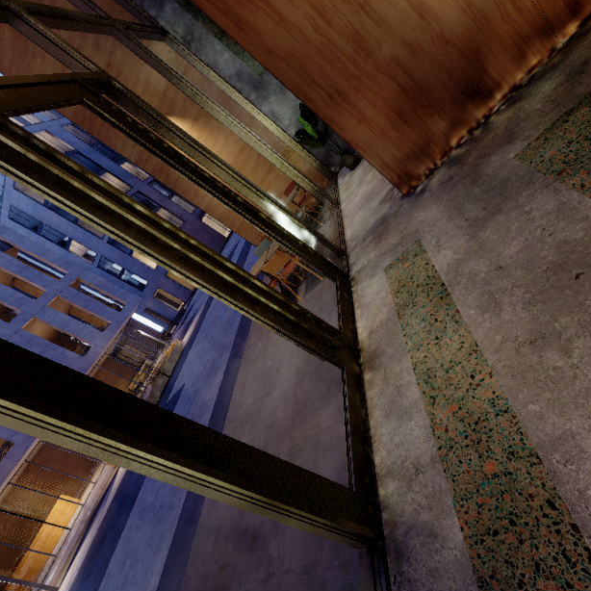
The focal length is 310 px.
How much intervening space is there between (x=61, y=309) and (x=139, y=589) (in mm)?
21384

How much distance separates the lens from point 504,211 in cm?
248

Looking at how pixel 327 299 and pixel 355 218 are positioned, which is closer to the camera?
pixel 327 299

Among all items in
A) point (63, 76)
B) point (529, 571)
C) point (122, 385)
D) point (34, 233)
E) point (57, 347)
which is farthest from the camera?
point (34, 233)

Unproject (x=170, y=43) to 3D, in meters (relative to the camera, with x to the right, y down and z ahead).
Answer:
(-2.57, -5.18, 6.34)

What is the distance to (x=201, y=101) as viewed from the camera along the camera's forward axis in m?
5.19

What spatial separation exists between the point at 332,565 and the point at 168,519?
207 inches

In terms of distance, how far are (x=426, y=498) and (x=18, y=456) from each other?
60.1 ft

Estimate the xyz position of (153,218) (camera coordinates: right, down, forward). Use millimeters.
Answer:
(-1066, -582, 2300)

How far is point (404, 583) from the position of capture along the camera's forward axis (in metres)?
1.64

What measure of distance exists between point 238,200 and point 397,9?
7.78ft

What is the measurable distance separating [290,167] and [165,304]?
36.4 metres

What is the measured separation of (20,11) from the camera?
3095 millimetres

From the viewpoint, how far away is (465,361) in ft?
6.74

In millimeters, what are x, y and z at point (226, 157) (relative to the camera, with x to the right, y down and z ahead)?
(-1716, -3438, 7663)

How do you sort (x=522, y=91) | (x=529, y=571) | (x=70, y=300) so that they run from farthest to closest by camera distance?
(x=70, y=300) → (x=522, y=91) → (x=529, y=571)

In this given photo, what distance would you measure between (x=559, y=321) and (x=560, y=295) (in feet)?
0.56

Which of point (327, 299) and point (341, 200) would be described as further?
point (341, 200)

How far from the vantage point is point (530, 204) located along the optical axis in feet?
7.58

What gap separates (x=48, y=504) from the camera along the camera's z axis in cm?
1793

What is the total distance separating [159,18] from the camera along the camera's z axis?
6.16 m

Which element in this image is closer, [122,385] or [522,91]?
[522,91]

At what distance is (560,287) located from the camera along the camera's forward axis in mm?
1810
